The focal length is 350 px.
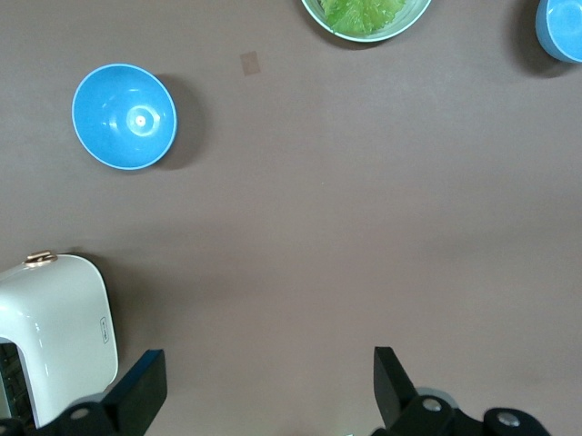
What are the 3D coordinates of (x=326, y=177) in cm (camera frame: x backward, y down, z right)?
(-53.6, -6.7, 5.0)

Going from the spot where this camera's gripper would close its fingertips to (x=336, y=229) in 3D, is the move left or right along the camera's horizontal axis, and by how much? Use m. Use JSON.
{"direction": "right", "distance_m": 0.078}

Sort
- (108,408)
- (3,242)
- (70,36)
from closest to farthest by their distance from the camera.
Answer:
(108,408) → (70,36) → (3,242)

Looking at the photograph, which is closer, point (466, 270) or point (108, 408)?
point (108, 408)

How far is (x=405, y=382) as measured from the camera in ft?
0.387

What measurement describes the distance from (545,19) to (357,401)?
0.639 metres

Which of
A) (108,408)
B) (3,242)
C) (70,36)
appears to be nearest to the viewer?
(108,408)

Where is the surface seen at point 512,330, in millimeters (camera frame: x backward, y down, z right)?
(-598, 186, 374)

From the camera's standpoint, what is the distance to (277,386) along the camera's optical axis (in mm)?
607

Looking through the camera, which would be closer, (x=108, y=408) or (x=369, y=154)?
(x=108, y=408)

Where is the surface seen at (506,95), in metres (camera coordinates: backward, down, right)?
(-0.519, -0.188, 0.317)

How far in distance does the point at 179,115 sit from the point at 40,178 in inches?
9.14

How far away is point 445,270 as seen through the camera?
1.876 ft

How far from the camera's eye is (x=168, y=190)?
0.534m

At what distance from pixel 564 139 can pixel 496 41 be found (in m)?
0.184

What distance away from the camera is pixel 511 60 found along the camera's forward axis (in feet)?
1.671

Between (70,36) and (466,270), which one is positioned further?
(466,270)

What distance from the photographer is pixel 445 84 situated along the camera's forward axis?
514 mm

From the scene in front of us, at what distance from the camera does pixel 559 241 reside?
0.568 m

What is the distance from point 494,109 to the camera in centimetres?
52.3

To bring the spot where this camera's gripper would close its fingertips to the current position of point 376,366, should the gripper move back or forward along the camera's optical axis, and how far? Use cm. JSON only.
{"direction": "back", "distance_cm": 2.1}

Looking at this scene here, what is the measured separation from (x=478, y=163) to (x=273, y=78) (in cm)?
33.6

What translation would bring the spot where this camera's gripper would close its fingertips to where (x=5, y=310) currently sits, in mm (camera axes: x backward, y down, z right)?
(-236, 39, -319)

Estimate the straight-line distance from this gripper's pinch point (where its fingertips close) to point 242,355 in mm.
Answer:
466

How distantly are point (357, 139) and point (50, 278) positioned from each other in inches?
18.39

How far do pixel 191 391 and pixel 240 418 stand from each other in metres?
0.099

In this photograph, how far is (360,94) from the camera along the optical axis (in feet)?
1.682
